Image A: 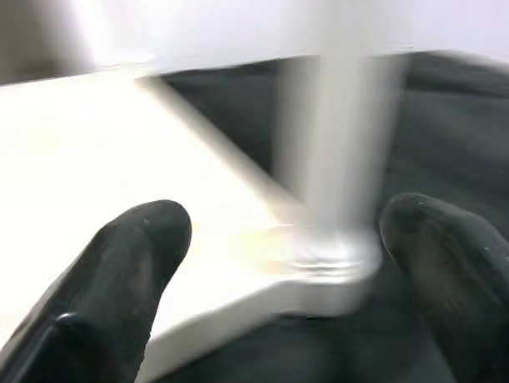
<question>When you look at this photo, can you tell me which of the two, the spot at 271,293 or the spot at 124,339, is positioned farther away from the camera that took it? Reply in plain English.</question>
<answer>It's the spot at 271,293.</answer>
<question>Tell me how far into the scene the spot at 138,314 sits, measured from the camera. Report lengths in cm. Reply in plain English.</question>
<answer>It's about 6.8 cm away.</answer>
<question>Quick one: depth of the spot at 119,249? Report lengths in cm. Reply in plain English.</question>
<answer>It's about 6.7 cm away.</answer>
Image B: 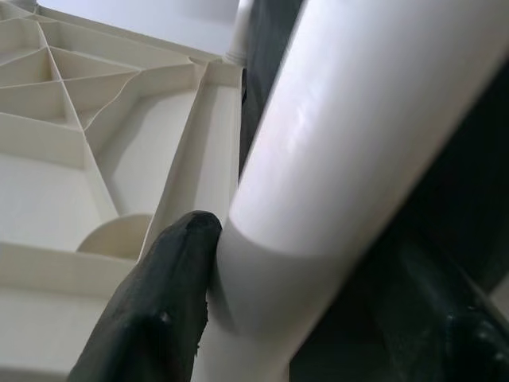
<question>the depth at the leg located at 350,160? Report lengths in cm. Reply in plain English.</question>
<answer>I'd estimate 6.0 cm.</answer>
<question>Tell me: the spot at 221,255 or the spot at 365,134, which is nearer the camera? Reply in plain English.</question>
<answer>The spot at 365,134.</answer>
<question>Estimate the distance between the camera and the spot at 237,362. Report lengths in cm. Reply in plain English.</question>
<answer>Maybe 8.6 cm.</answer>
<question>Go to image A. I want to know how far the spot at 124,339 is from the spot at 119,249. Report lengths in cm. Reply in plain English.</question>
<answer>About 1.7 cm.</answer>
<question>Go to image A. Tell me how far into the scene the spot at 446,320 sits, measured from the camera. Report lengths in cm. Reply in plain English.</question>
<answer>I'd estimate 7.2 cm.</answer>
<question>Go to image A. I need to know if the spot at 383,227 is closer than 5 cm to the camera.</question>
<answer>No</answer>
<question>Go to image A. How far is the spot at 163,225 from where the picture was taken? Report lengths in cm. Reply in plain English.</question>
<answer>8.3 cm.</answer>
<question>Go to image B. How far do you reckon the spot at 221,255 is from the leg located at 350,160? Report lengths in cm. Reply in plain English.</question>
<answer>Somewhere around 3.9 cm.</answer>
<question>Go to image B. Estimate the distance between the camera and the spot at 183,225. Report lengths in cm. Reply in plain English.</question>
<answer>About 7.8 cm from the camera.</answer>
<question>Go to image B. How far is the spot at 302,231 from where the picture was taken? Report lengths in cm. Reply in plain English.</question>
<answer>About 6.6 cm from the camera.</answer>
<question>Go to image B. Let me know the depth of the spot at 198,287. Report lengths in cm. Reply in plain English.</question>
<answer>Estimated at 6.8 cm.</answer>
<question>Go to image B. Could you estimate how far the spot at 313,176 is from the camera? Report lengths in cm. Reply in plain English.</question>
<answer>Depth: 6.2 cm.</answer>
